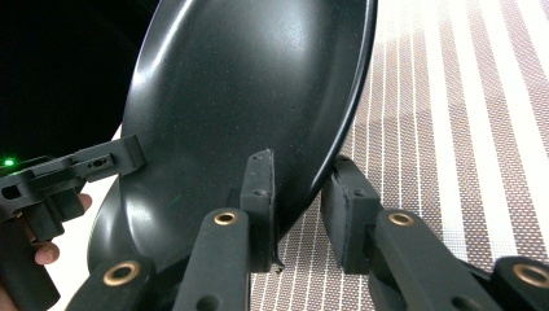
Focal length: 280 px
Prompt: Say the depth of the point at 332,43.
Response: 10.1cm

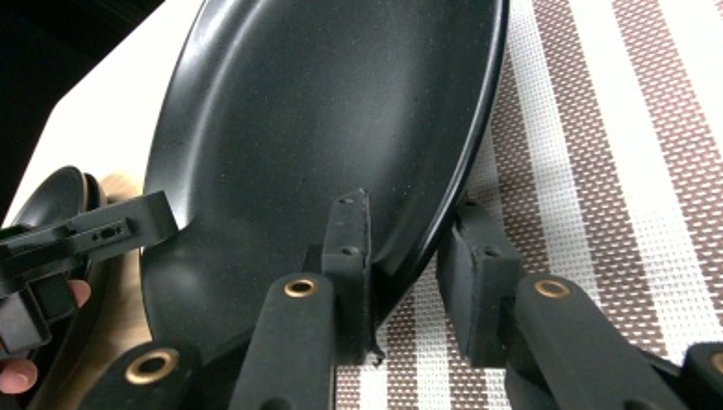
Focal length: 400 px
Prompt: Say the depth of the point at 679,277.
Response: 9.7cm

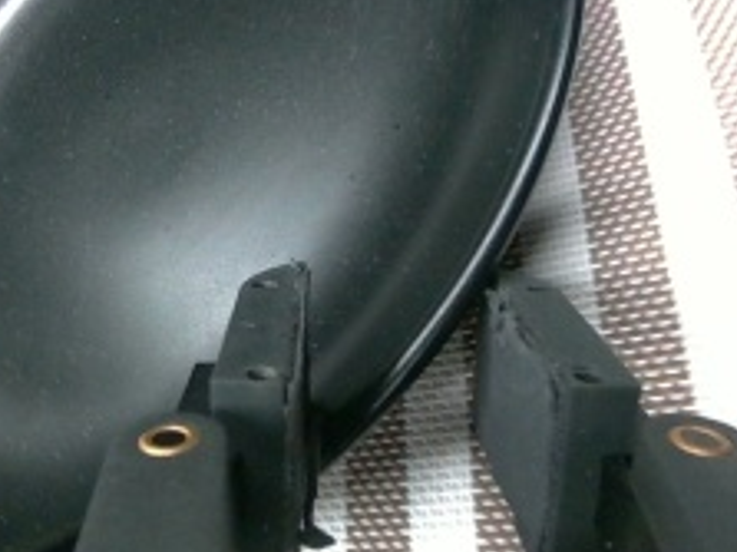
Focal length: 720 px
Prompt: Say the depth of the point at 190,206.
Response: 15.6cm

